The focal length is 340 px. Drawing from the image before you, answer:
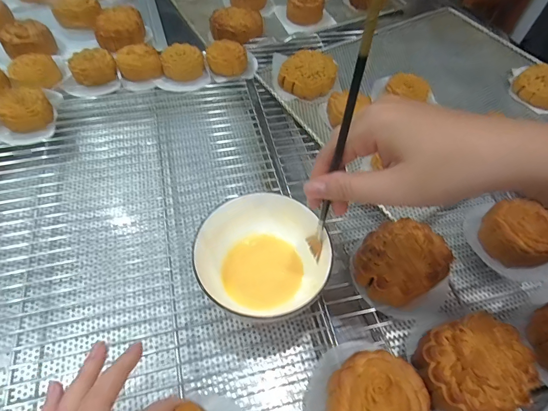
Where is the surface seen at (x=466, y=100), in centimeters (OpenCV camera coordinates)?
(31.1, -17.0, 55.4)

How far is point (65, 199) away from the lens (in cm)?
40.8

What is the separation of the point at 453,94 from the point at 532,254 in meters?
0.334

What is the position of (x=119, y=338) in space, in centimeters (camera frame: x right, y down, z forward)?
(-14.4, 12.4, 32.1)

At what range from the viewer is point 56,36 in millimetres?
593

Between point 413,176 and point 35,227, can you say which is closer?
point 413,176

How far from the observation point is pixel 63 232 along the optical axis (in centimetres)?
38.6

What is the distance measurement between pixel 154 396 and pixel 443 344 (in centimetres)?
24.7

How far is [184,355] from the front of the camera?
31.7 centimetres

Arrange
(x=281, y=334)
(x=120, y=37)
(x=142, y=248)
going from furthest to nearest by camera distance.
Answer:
(x=120, y=37) > (x=142, y=248) > (x=281, y=334)

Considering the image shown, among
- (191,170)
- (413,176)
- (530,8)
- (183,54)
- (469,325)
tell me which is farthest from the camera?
(530,8)

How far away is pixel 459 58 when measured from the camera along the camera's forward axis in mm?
587

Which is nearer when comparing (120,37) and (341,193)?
(341,193)

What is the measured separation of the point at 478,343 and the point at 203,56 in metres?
0.484

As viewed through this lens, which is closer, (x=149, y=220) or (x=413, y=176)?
(x=413, y=176)

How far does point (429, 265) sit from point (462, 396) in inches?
4.09

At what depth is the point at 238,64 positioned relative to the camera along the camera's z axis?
510 mm

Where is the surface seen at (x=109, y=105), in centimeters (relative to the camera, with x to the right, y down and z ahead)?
(-22.6, -13.7, 47.1)

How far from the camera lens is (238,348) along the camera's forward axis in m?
0.322

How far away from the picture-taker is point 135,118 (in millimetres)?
474

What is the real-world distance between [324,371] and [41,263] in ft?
1.012

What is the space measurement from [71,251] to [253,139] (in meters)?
0.248

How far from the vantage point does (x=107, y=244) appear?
1.247ft
